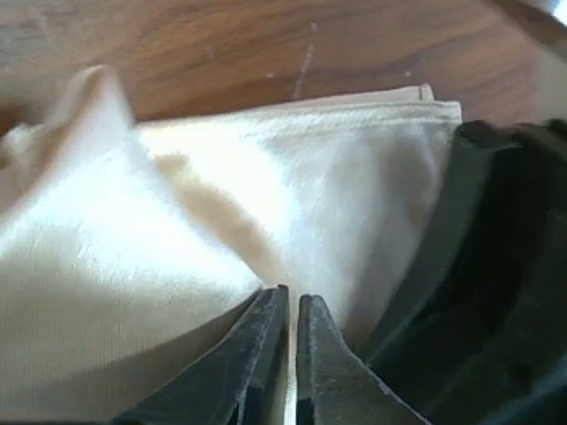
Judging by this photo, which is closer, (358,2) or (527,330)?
(527,330)

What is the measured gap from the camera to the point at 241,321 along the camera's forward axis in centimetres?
12.1

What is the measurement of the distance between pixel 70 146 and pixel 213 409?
0.07m

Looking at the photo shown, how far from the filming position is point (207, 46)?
0.554ft

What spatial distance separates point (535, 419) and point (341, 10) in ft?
0.44

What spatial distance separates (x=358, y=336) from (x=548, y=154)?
0.305 ft

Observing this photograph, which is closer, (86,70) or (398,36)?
(86,70)

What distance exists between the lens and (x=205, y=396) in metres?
0.09

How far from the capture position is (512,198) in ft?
0.56

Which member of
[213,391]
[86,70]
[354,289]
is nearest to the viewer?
[213,391]

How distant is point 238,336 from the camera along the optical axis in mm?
113

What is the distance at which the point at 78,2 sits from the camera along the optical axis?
0.471ft

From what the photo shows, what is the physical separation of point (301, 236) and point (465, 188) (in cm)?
5.3

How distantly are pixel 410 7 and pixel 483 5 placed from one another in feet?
0.18

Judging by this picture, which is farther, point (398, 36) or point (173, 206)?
point (398, 36)

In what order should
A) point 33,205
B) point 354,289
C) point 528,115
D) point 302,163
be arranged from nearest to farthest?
point 33,205 < point 302,163 < point 354,289 < point 528,115

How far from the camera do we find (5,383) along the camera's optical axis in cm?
11.9

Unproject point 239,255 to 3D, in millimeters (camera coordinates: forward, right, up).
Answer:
(178, -12, -12)

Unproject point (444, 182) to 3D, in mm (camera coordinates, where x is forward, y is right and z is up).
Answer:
(181, 47, 9)

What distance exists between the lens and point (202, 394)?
8.8cm

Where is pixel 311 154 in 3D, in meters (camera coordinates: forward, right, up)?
(0.199, 0.009, 0.018)

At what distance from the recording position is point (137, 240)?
13.6cm

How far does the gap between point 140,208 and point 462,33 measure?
0.17 meters
